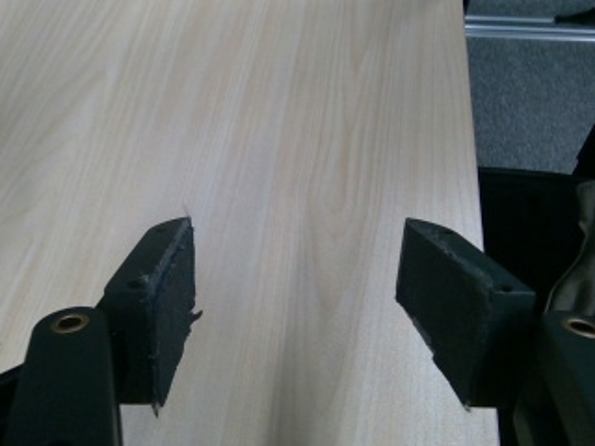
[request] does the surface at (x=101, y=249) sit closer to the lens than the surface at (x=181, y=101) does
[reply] yes
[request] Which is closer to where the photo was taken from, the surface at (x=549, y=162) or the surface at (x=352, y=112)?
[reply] surface at (x=352, y=112)
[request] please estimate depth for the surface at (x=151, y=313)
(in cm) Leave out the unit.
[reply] 7.0
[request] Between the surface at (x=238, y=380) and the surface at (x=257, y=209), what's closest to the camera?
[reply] surface at (x=238, y=380)
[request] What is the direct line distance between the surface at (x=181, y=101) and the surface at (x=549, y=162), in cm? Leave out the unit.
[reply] 103.2
